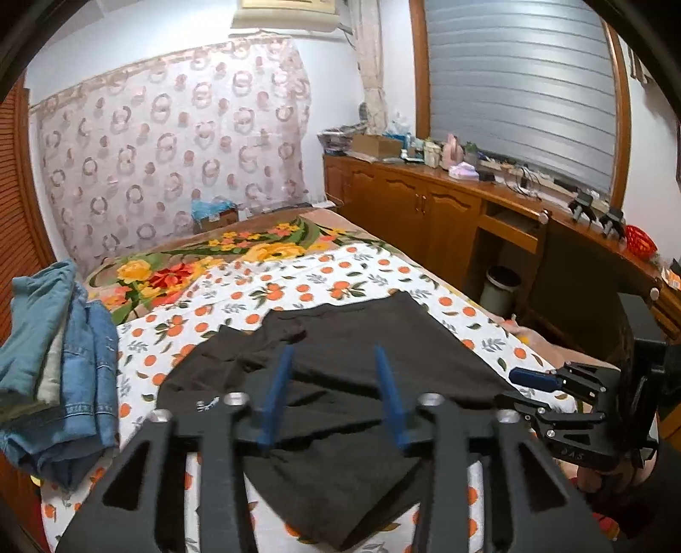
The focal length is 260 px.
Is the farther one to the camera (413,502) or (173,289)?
(173,289)

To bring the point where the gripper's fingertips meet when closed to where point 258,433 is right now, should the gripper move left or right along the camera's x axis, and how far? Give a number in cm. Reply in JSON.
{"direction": "left", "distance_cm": 2.2}

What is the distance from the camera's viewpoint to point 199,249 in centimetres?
115.8

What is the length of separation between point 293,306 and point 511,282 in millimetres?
1382

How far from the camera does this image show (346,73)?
1.735m

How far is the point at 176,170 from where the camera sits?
5.014ft

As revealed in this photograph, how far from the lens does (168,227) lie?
5.531ft

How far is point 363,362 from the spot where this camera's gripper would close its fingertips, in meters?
0.148

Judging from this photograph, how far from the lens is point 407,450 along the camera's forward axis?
6.5 cm

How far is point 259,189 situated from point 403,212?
3.708 ft

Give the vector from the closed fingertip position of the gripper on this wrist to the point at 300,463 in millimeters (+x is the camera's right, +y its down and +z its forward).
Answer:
(-28, 114, 53)

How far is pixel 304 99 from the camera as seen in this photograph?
5.629 feet

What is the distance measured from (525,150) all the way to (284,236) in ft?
4.716

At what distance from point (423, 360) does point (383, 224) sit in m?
1.590

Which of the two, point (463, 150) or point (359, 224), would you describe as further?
point (359, 224)

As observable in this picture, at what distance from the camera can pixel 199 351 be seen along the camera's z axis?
0.290 metres

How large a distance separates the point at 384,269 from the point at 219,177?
1.794 m

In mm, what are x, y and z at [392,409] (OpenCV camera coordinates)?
(19, 41, 80)

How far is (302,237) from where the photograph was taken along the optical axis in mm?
1181

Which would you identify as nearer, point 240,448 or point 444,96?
point 240,448

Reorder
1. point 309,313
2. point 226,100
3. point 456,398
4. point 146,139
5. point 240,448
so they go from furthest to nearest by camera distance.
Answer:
point 226,100 → point 146,139 → point 309,313 → point 456,398 → point 240,448

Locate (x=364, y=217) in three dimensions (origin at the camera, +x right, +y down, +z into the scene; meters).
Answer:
(0.227, -0.521, 1.918)

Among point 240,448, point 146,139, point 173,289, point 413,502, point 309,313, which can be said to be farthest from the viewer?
point 146,139

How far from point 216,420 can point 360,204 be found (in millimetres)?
1964

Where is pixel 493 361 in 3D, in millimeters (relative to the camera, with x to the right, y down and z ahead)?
(193, 91, 268)

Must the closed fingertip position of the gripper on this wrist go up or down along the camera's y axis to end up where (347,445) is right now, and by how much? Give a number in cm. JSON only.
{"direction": "down", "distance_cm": 10.2}

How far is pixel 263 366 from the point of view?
260 millimetres
